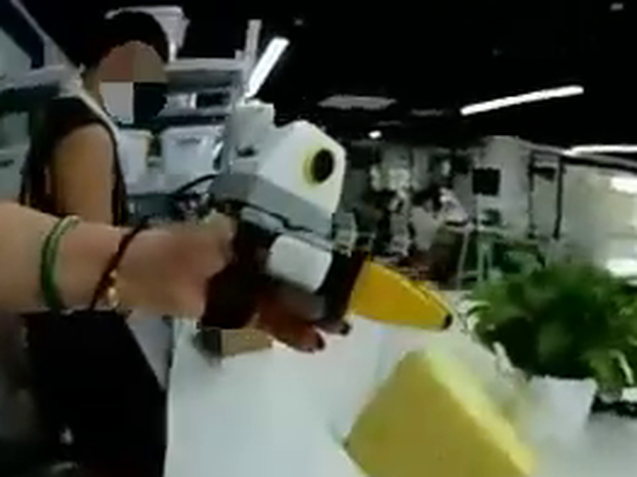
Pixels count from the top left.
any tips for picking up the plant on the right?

hold it by the pot, not the leaves

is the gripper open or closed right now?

looks closed, but it's blurry

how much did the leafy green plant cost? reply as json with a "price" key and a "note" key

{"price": null, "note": "can't tell the price from a photo"}

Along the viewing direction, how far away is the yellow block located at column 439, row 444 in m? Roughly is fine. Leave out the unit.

0.2

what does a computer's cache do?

it keeps often-used data close at hand so it can be reached faster.

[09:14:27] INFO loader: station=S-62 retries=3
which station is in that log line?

S-62

